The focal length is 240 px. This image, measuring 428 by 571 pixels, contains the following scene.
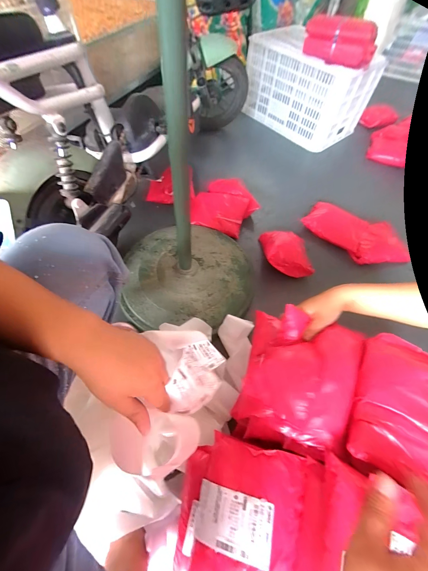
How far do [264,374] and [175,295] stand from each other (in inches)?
14.84

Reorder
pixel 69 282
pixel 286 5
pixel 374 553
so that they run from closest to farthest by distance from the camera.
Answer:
pixel 374 553 < pixel 69 282 < pixel 286 5

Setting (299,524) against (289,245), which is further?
(289,245)

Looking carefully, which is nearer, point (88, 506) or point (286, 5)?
point (88, 506)

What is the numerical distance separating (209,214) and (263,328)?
0.541 m

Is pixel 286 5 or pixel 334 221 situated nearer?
pixel 334 221

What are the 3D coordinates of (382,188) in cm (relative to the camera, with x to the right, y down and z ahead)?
(95.2, -54.6, 136.1)

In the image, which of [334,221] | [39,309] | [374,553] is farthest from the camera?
[334,221]

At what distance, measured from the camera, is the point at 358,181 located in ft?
4.561

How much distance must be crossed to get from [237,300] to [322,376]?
36.4 centimetres

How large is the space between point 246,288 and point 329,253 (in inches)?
16.37

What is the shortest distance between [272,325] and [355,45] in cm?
133.6

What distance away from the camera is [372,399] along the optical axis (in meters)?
0.390

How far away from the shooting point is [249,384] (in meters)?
0.438

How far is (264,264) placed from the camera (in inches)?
35.50

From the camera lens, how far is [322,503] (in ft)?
1.278

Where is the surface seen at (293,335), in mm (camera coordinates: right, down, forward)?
(154, 97, 469)

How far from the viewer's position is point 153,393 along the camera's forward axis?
0.825 ft

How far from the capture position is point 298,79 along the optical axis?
3.823ft

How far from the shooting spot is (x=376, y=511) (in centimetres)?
18.6

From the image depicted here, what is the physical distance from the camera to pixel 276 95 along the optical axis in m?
1.311

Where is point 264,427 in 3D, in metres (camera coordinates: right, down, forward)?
(0.099, 0.279, 0.474)

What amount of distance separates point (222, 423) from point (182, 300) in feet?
1.099
